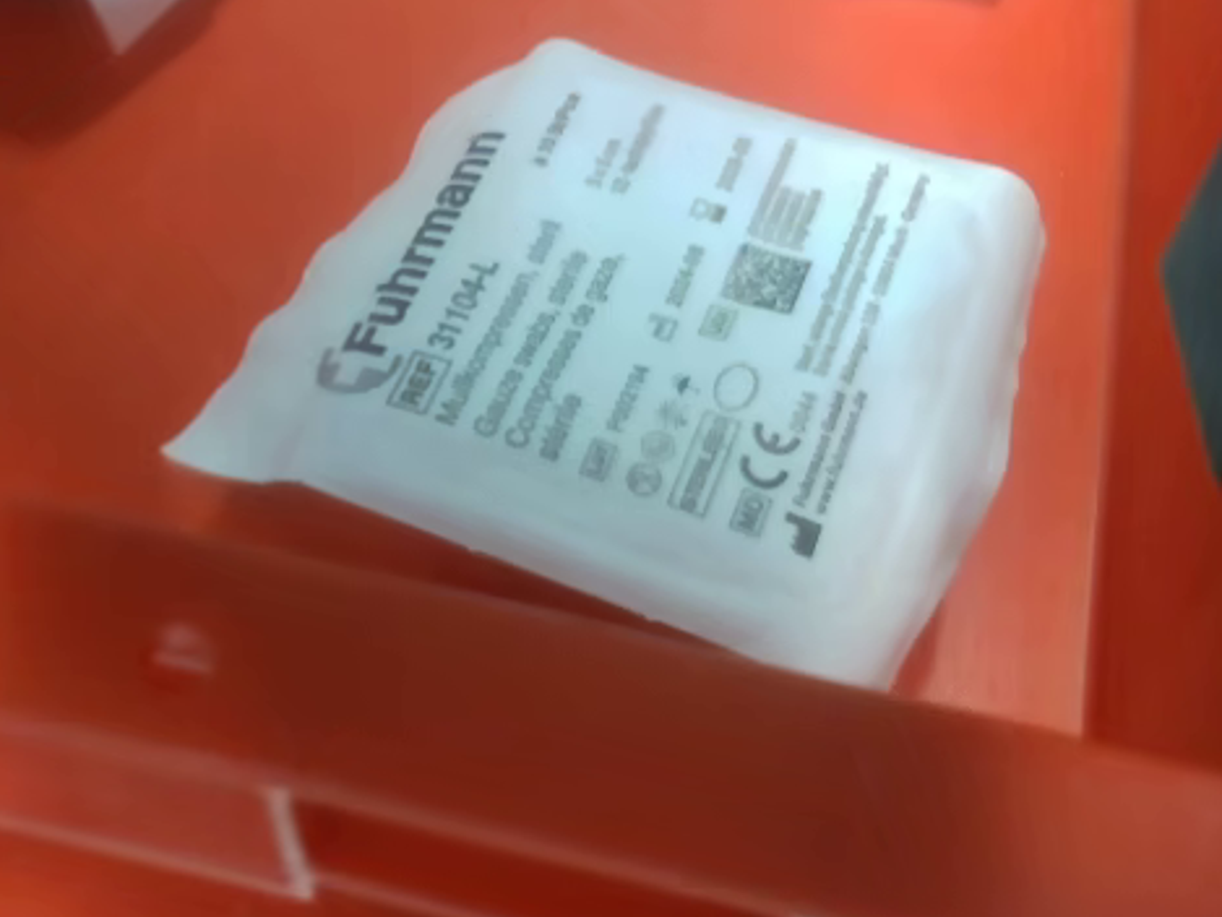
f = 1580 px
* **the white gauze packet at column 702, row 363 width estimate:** 8.1 centimetres
